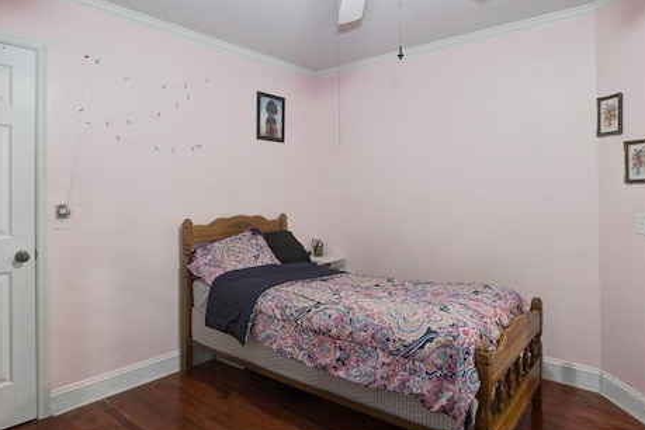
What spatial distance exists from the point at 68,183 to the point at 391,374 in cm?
227

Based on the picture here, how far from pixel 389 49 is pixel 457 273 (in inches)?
80.2

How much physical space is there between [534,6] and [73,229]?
11.3 ft

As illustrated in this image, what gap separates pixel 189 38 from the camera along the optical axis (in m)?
3.30

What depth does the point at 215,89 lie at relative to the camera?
11.5ft

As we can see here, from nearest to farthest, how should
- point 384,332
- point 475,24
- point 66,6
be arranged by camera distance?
point 384,332 < point 66,6 < point 475,24

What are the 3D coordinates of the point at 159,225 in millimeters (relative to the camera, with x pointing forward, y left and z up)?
(3148, 1241, -79)

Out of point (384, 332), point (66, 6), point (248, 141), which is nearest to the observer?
point (384, 332)

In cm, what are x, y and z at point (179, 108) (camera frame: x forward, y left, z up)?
(325, 113, 83)

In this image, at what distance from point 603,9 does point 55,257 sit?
3.91 meters

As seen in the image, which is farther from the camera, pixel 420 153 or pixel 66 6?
pixel 420 153

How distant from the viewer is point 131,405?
8.96 ft

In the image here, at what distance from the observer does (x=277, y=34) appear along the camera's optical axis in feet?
11.1

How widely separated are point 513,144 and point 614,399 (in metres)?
1.85

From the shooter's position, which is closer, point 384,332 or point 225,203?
point 384,332

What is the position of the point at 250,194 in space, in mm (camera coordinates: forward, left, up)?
(3849, 666, 189)

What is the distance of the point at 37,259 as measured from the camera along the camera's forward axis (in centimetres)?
250

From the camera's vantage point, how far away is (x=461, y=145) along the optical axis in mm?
3519

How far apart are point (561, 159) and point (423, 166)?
1.04 metres

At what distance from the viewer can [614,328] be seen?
285cm

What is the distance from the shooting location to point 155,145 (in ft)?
10.2

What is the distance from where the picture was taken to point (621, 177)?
2.73 meters

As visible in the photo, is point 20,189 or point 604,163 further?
point 604,163
